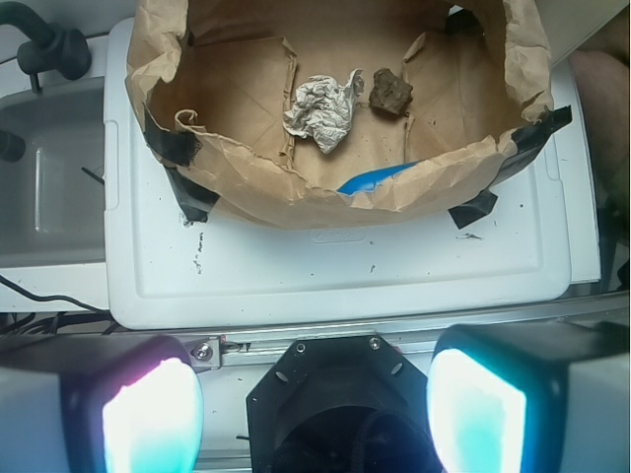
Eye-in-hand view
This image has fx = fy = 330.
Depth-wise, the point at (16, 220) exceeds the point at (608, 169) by 4.4 cm.
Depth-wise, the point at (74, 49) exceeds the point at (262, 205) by 11.2 cm.
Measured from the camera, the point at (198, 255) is 28.0 cm away.
